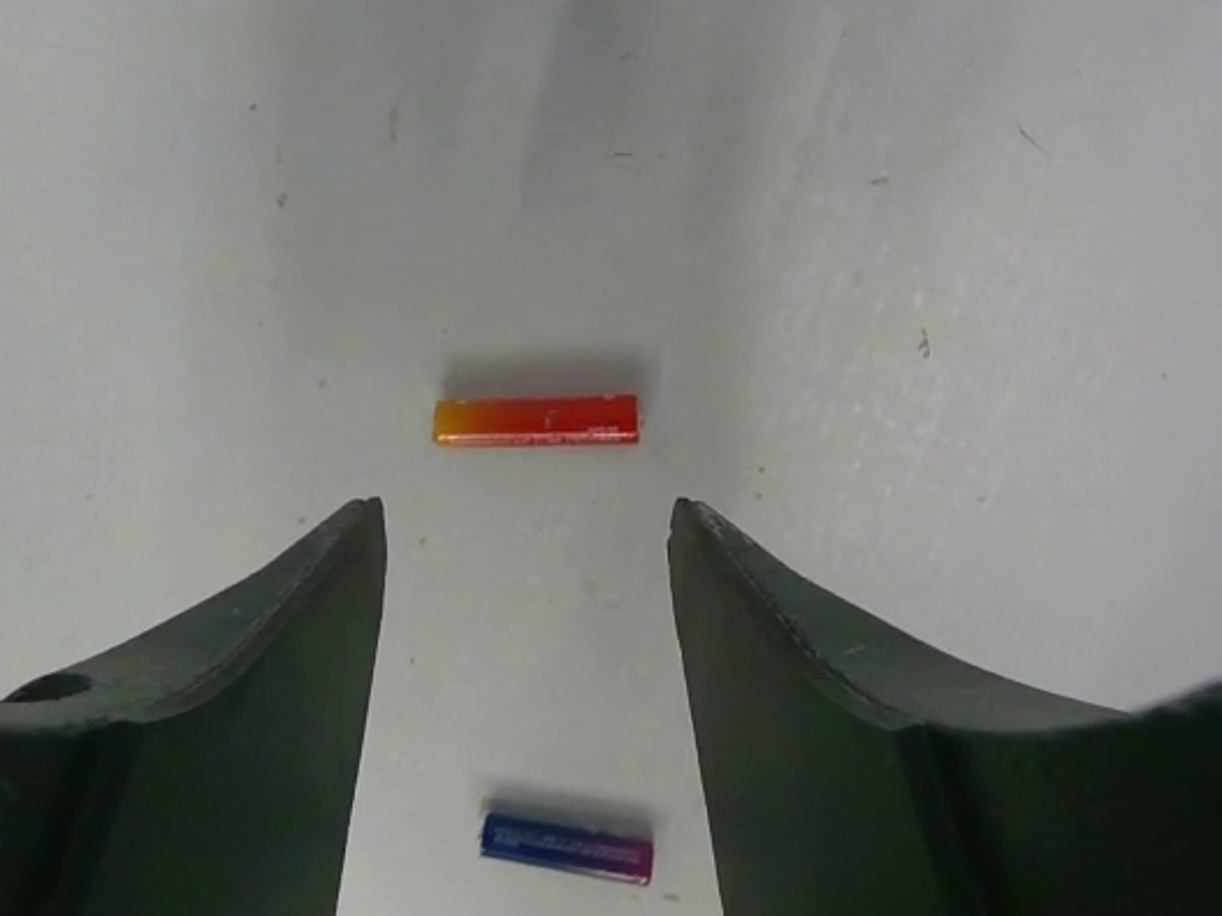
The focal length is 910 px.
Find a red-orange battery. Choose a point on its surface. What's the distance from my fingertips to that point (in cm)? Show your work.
Where the fingertips would meet: at (524, 521), depth: about 14.9 cm
Red-orange battery: at (504, 423), depth: about 18.9 cm
Forward = object depth - fingertip depth = 18.9 - 14.9 = 4.0 cm
Right of the fingertips: about -0.5 cm
Down from the fingertips: about -1.6 cm
Distance = sqrt(forward^2 + right^2 + down^2) = sqrt(4.0^2 + (-0.5)^2 + (-1.6)^2) = 4.3 cm
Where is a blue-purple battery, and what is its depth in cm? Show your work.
Location: (513, 840)
Edges: (484, 833), (653, 864)
Size in pixels = sqrt((653 - 484)^2 + (864 - 833)^2) = 172 px
Actual size: about 4.2 cm
Depth = focal length * actual size / size in pixels = 910 * 4.2 / 172 = 22.2 cm
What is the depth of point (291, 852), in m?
0.094
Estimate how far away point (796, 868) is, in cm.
7.9
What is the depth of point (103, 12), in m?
0.184
